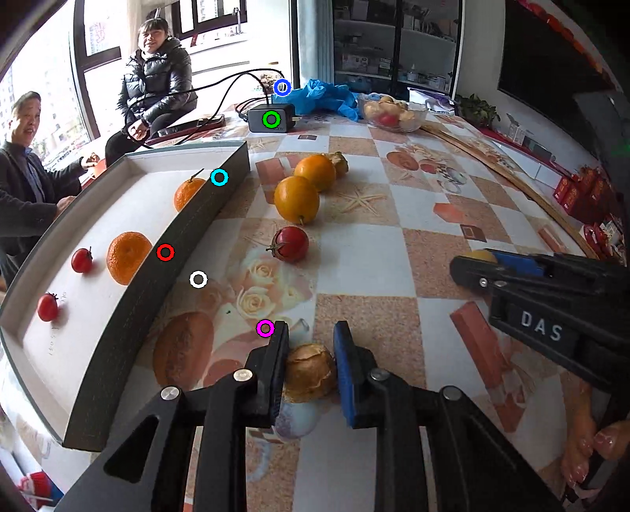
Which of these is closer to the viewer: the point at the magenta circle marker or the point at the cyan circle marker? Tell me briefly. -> It looks like the point at the magenta circle marker is nearer.
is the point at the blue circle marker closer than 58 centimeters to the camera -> no
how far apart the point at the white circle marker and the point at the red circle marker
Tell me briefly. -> About 3.0 centimeters, straight-line.
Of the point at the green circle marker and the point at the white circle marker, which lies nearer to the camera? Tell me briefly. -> Closer: the point at the white circle marker
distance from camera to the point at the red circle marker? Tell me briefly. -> Somewhere near 13.2 centimeters.
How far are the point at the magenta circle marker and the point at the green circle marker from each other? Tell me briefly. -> About 30.9 centimeters apart.
